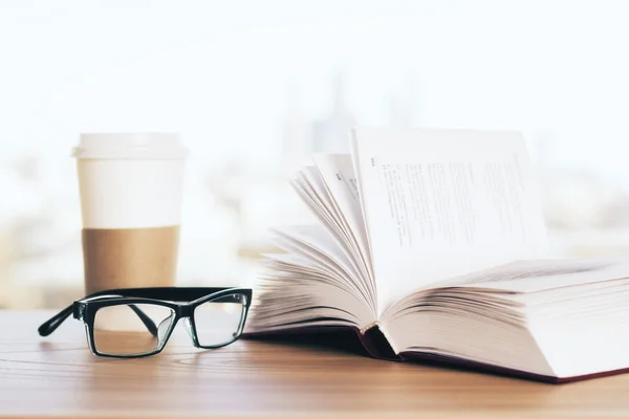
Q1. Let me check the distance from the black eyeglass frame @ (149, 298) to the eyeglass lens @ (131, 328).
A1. 2.9 centimeters

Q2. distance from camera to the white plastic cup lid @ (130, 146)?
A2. 100.5 centimeters

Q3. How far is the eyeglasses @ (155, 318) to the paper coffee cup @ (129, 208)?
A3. 9.1 centimeters

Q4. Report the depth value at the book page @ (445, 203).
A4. 94.9 centimeters

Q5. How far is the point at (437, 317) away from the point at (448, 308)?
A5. 1.0 centimeters

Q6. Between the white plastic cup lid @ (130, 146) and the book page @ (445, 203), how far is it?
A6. 25.5 centimeters

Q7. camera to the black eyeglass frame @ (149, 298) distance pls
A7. 99.4 centimeters

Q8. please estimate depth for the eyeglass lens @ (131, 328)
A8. 99.9 centimeters

